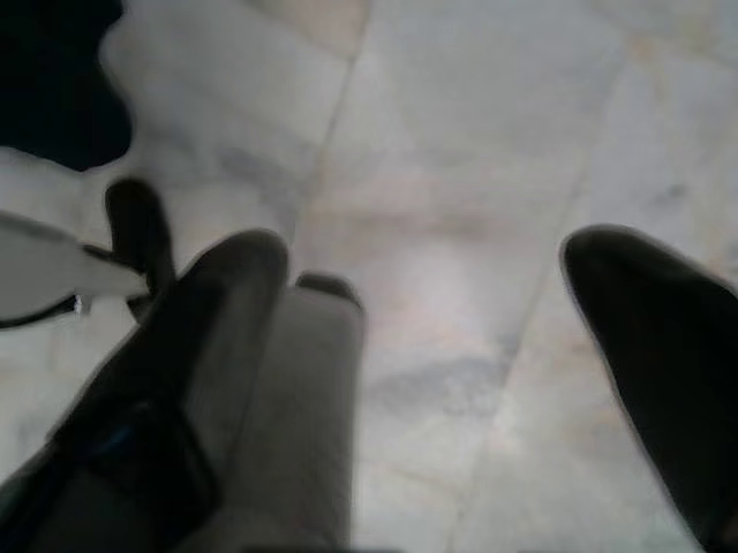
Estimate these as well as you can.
How far off is the marble floor at (x=460, y=137) from the surface at (x=54, y=347)? Tell me briefly. -> Approximately 23.8 inches.
distance camera the marble floor at (x=460, y=137)
Tell me briefly. -> The depth is 23.3 inches.
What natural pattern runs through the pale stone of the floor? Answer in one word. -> Veins
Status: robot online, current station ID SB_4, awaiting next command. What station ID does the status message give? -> SB_4
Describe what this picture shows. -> A blurry view looking down past two dark gripper fingers at a pale, veined stone floor, with a dark shape in the top left corner and a grey and black object at the left edge.
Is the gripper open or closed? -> The gripper is open.
